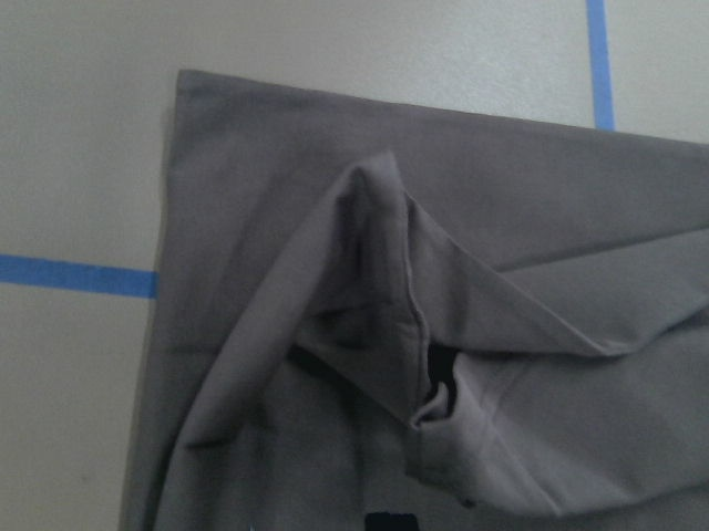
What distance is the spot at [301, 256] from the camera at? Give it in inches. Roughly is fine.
Approximately 7 in.

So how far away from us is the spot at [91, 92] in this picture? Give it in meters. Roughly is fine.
It's 0.21 m away.

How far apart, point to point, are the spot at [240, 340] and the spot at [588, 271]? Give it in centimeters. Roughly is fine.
roughly 14 cm

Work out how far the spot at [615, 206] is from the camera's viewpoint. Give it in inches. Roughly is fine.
That's 9 in.

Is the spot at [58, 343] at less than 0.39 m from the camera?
yes

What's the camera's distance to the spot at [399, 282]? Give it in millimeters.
That's 187 mm.

